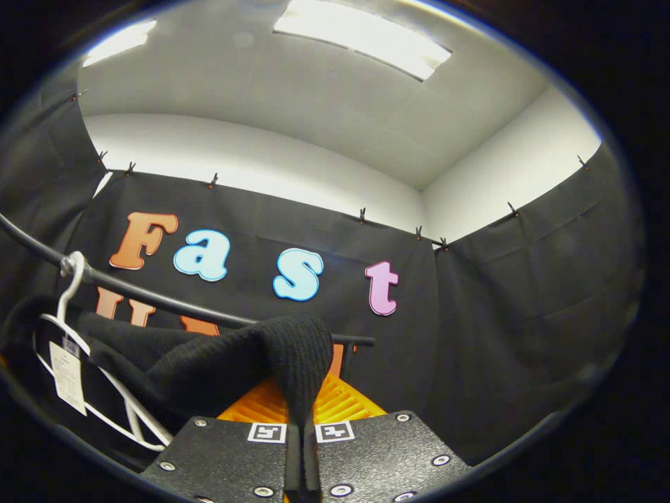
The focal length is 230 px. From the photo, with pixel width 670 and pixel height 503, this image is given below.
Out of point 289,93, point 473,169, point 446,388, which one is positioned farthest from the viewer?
point 473,169

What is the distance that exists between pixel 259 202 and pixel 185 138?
3.279ft

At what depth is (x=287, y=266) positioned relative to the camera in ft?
2.958

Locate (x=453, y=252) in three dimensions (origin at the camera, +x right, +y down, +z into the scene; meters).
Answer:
(0.704, 0.003, 1.186)

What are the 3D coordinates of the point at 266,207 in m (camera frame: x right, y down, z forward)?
(-0.320, -0.242, 1.006)

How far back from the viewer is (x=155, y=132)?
105.9 centimetres

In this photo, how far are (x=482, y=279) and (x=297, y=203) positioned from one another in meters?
1.042

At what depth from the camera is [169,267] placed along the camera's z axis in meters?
0.728

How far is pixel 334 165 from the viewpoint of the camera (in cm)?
185.4

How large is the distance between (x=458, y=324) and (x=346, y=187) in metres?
1.394

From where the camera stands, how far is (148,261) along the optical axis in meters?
0.698

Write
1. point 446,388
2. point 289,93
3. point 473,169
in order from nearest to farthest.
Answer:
point 446,388 < point 289,93 < point 473,169

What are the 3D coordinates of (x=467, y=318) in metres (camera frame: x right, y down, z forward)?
(0.672, 0.361, 0.926)

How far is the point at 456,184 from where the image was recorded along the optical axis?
6.302 feet

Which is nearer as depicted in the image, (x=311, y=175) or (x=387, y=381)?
(x=387, y=381)

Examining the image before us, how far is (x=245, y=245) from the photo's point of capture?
888 mm

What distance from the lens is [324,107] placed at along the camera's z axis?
1.575m

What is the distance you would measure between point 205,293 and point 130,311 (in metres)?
0.374

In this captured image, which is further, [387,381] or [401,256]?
[401,256]

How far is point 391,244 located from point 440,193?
1.399 meters

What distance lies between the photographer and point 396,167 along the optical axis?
2.152 metres

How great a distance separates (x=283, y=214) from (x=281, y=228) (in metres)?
0.091

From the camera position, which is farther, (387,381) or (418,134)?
(418,134)
